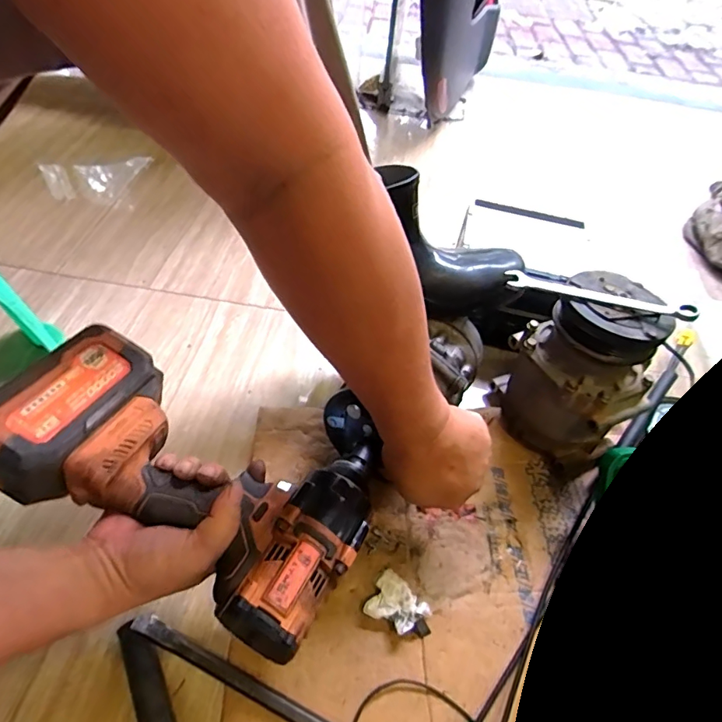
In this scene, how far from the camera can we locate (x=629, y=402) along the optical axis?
1.597 feet

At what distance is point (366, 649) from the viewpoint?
421 mm

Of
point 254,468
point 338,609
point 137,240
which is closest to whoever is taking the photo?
point 254,468

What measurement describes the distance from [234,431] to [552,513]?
37.1 centimetres

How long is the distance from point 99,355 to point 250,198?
218 millimetres

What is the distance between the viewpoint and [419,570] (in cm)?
47.0

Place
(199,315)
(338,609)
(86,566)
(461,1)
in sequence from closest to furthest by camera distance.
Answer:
(86,566) → (338,609) → (199,315) → (461,1)

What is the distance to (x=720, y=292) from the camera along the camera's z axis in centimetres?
85.3

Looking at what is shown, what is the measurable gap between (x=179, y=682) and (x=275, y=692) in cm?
8.6

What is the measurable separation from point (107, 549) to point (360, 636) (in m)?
0.237

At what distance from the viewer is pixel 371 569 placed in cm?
46.6

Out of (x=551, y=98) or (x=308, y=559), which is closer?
(x=308, y=559)

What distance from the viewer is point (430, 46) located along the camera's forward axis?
0.832 meters

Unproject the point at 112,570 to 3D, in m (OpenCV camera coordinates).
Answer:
(-0.165, 0.139, 0.312)

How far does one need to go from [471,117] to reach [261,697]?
137.7cm

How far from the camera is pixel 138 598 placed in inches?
12.23

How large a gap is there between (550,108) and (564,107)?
3.7cm

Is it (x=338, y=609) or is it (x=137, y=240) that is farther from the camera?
(x=137, y=240)

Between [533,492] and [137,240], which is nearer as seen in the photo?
[533,492]

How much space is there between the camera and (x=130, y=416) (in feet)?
1.172

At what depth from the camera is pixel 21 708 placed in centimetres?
38.7

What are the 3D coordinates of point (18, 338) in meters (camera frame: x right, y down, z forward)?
(-0.442, -0.030, 0.606)

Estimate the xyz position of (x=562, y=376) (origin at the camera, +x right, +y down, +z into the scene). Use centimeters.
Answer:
(20.9, 1.7, 48.8)
